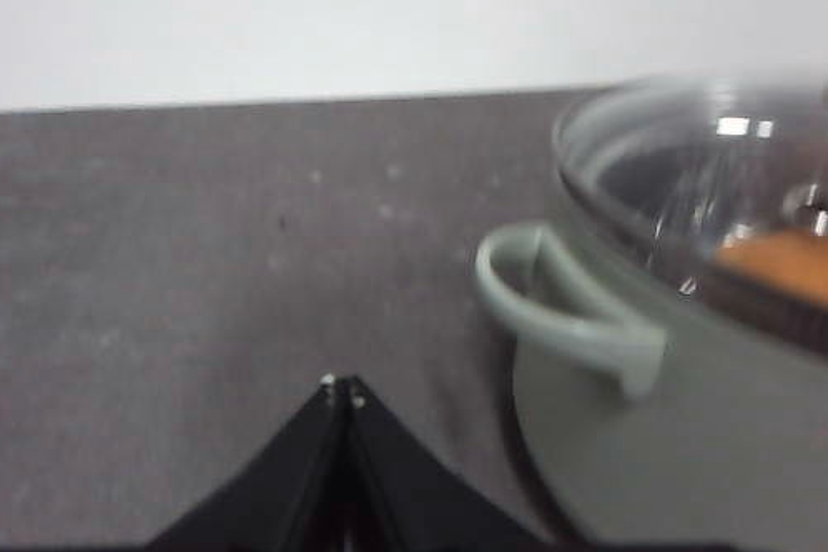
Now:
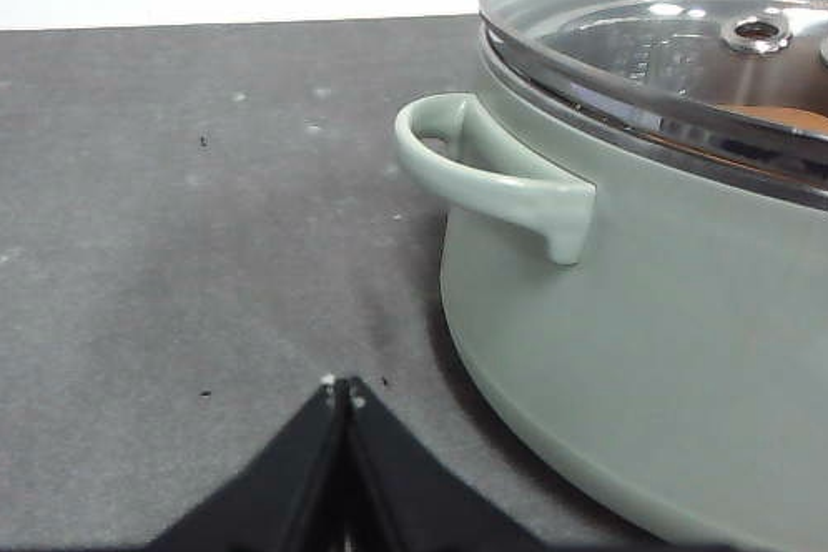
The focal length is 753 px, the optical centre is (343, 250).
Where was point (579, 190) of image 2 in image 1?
[649, 336]
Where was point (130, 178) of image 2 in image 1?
[216, 260]
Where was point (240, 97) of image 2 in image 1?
[317, 177]
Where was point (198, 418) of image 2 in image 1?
hidden
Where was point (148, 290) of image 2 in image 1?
[235, 375]
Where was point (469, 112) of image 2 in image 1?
[544, 245]
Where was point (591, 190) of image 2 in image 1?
[660, 336]
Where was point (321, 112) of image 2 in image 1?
[394, 193]
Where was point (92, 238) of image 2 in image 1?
[183, 321]
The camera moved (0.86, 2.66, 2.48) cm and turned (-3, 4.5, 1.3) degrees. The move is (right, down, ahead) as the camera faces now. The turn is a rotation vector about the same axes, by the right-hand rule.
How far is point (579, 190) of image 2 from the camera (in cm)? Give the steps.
Match in image 1: (649, 336)
Lens distortion: small
With the camera's turn undone = (649, 336) rotated by (3, -4.5, -1.3) degrees = (582, 288)
Parallax in y = 288 − 190 = 98 px
Pixels from centre = 288 − 250 = 38 px
Depth = (focal length × move down − pixels from centre × move ahead) ÷ parallax = (753 × 2.66 − 38 × 2.48) ÷ 98 = (2002.98 − 94.24) ÷ 98 = 1908.74 ÷ 98 = 19.5 cm
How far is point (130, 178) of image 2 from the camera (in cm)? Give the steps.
Match in image 1: (216, 260)
Lens distortion: small
With the camera's turn undone = (216, 260) rotated by (3, -4.5, -1.3) degrees = (154, 224)
Parallax in y = 224 − 178 = 46 px
Pixels from centre = 224 − 250 = -26 px
Depth = (focal length × move down − pixels from centre × move ahead) ÷ parallax = (753 × 2.66 − (-26) × 2.48) ÷ 46 = (2002.98 − (-64.48)) ÷ 46 = 2067.46 ÷ 46 = 44.9 cm
